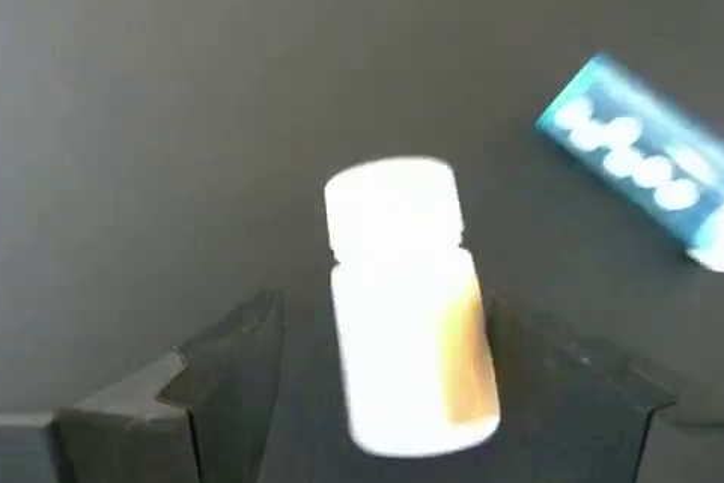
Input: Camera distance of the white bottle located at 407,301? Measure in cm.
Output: About 10.3 cm.
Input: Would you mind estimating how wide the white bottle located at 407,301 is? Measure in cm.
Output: About 3.2 cm.
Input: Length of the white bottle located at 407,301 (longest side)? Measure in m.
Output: About 0.064 m.
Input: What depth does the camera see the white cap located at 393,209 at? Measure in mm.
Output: About 109 mm.
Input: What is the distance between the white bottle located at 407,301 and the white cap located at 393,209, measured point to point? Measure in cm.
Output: About 2.1 cm.
